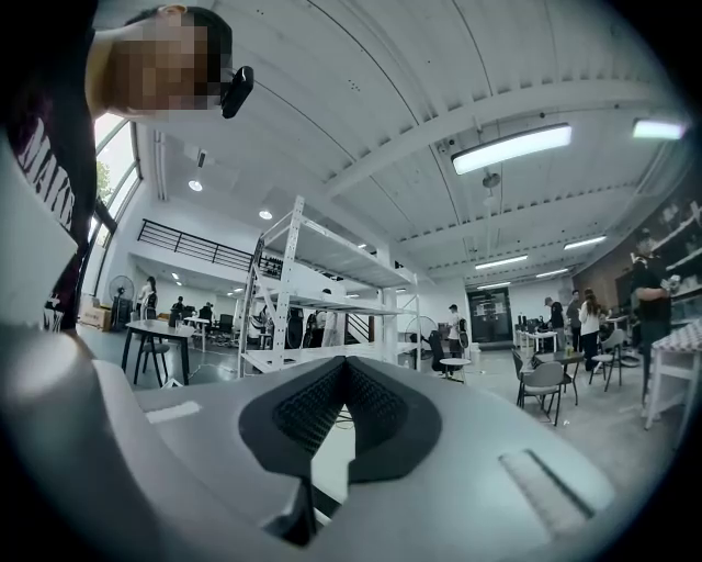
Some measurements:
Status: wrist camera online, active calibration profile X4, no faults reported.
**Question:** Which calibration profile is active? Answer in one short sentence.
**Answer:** The active calibration profile is X4.

**Question:** In three-dimensional space, how far apart are pixel (488, 368) and pixel (479, 352)? Reply in plain English.
**Answer:** The direct distance between pixel (488, 368) and pixel (479, 352) works out to 3 ft.

**Question:** For this image, determine the depth of the shelving rack at pixel (319, 298). Reply in plain English.
**Answer:** In camera coordinates, the shelving rack at pixel (319, 298) has a depth of 3 ft.

**Question:** Next, the distance between the shelving rack at pixel (319, 298) and pixel (487, 301). Reply in plain English.
**Answer:** The direct distance between the shelving rack at pixel (319, 298) and pixel (487, 301) works out to 18 ft.

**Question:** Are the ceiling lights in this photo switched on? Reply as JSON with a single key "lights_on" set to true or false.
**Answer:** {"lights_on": true}

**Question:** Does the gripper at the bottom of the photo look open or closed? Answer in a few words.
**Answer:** Closed, with the tips together

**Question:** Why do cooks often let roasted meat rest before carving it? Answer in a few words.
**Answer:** To keep the juices in

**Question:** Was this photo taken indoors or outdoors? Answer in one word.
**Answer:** Indoors

**Question:** Please compare pixel (215, 272) and pixel (316, 353) and say which is nearer to the camera. Reply in plain English.
**Answer:** In the depth comparison of pixel (215, 272) and pixel (316, 353), the closer one is pixel (316, 353).

